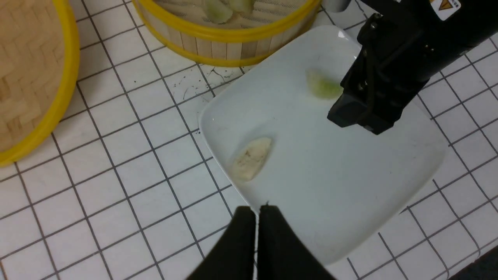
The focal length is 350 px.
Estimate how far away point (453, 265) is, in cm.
40.7
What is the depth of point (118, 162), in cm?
40.8
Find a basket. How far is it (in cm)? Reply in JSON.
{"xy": [234, 44], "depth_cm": 39.9}
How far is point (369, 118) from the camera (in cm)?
27.5
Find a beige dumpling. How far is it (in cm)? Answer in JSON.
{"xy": [249, 160], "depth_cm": 39.3}
